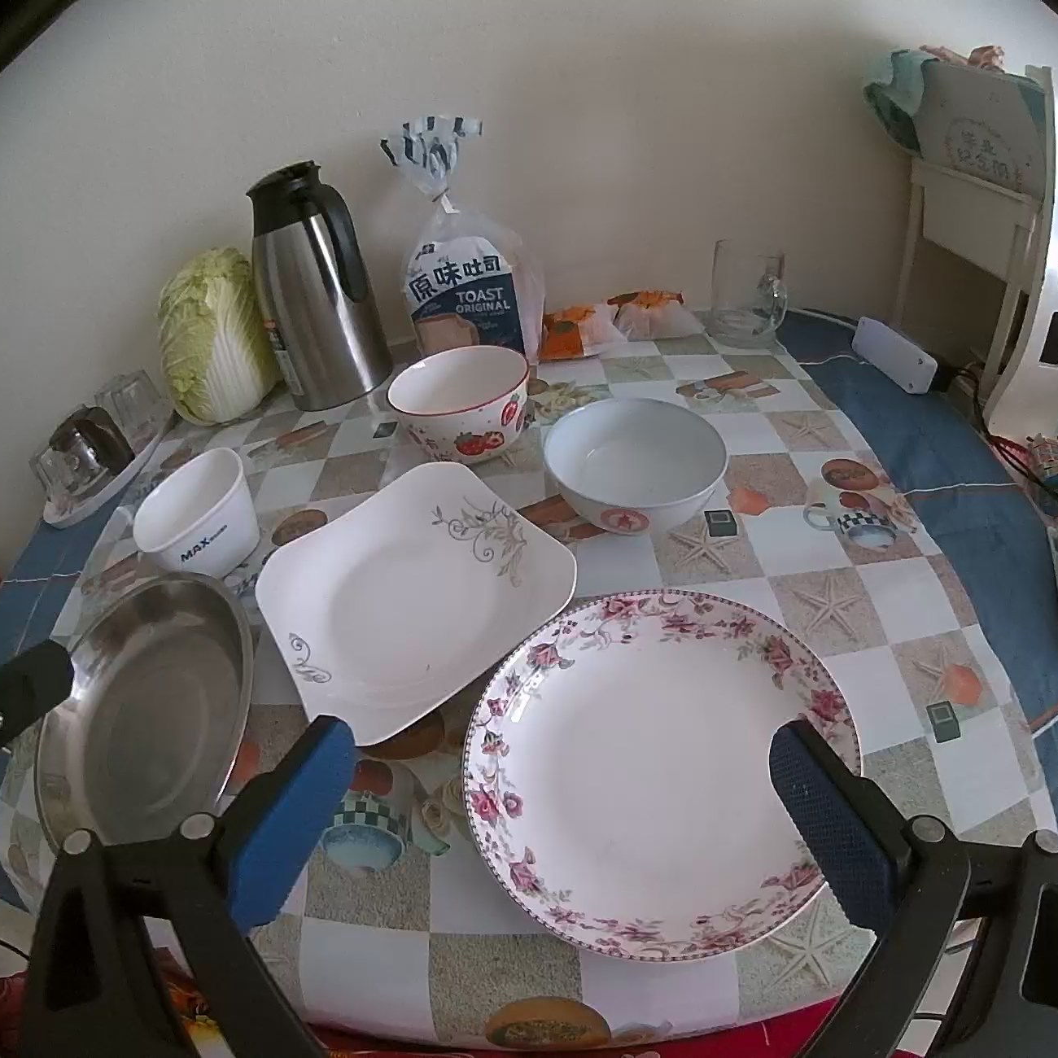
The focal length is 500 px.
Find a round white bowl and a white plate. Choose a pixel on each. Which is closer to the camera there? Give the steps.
Round white bowl: pixel (637, 465), depth: about 33.2 cm
White plate: pixel (388, 608), depth: about 29.7 cm
Compare the depths: 29.7 < 33.2
Answer: white plate
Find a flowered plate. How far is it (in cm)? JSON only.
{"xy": [628, 813], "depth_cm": 20.9}
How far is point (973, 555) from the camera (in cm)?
28.7
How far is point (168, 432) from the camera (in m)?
0.523
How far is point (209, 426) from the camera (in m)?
0.515
